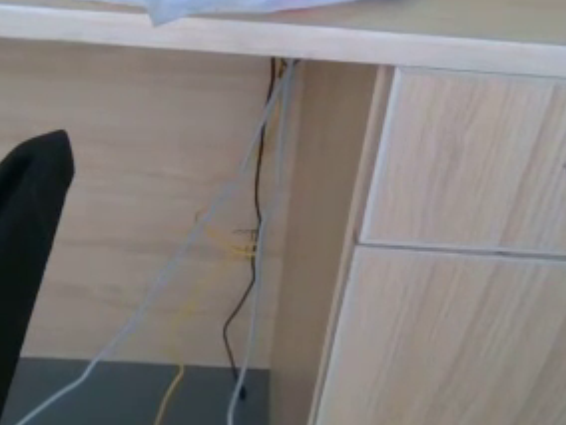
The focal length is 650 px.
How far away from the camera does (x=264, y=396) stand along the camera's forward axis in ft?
3.876

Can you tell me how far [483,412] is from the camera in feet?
1.842

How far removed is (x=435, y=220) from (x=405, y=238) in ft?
0.080

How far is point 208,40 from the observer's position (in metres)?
0.345

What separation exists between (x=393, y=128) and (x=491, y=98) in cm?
5.8

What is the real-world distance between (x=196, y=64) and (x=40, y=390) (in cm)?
68.8

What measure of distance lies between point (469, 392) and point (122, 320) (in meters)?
0.761

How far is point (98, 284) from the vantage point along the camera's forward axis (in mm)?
1105

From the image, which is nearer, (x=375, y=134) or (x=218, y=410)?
(x=375, y=134)

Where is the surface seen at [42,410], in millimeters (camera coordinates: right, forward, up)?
(-418, 1146, -342)

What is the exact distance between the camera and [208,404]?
1.166 meters

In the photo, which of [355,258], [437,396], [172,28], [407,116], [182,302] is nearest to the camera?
[172,28]

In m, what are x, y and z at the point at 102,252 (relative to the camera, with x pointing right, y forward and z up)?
(-0.292, 1.054, -0.064)

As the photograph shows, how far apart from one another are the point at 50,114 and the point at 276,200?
336 mm

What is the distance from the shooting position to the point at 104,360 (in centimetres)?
122.3

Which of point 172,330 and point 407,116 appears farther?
point 172,330

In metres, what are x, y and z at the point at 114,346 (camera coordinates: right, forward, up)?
(-0.308, 1.198, -0.242)

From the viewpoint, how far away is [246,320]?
114.0 centimetres

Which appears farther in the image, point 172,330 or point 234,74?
point 172,330

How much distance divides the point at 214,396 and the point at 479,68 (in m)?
0.940

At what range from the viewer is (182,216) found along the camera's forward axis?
0.995 m

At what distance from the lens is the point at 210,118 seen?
876 millimetres

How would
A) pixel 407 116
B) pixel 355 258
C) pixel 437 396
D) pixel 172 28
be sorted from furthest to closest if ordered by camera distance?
pixel 437 396, pixel 355 258, pixel 407 116, pixel 172 28
